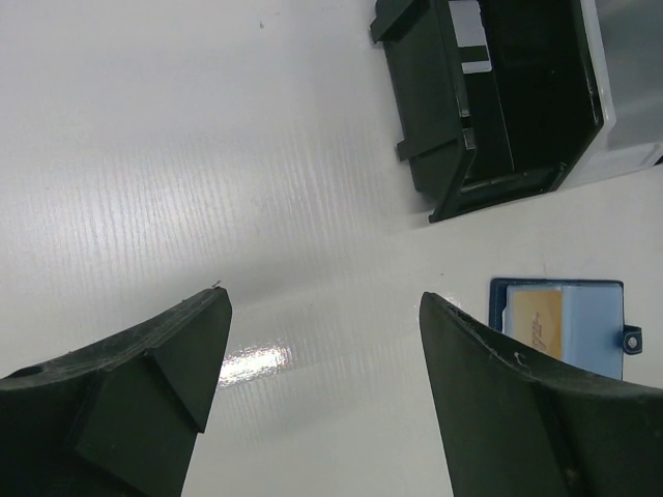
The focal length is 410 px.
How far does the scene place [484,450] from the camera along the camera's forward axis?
0.082m

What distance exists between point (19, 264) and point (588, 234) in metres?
0.440

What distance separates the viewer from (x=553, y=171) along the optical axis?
0.295 metres

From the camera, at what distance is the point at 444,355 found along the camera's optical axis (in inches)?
4.43

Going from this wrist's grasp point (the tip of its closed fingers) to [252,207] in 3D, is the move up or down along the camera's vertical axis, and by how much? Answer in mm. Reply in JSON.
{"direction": "up", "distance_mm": 46}

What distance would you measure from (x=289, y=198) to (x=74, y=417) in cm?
22.5

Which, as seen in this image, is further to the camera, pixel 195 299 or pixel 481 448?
pixel 195 299

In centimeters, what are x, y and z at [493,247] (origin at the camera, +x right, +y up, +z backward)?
(13.1, 0.4, -33.6)

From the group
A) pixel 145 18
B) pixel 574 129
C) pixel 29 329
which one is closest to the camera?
pixel 29 329

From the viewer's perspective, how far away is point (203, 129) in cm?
26.1

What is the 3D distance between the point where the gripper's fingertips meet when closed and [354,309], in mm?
148

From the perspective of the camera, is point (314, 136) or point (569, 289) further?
point (569, 289)

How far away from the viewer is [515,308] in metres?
0.336

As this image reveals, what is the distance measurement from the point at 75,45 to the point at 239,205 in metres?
0.133

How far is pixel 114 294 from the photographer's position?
0.242 metres

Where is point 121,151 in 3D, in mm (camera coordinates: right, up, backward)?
(-130, 61, -245)

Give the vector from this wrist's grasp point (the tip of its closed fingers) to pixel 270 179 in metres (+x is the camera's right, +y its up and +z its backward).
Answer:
(-0.039, 0.065, -0.125)

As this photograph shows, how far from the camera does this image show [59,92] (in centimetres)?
23.4

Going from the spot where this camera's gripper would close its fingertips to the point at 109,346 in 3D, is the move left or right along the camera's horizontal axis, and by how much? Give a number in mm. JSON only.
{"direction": "left", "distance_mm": 45}

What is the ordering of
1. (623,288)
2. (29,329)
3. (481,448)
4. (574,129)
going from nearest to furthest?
(481,448) < (29,329) < (574,129) < (623,288)

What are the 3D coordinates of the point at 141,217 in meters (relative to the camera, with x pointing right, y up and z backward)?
(-0.120, 0.021, -0.248)

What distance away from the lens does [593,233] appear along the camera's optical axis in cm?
37.5

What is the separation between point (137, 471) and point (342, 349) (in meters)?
0.214

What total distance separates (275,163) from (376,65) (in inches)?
4.32

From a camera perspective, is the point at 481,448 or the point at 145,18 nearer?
the point at 481,448

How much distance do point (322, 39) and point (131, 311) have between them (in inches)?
8.84

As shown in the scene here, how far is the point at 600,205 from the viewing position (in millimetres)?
378
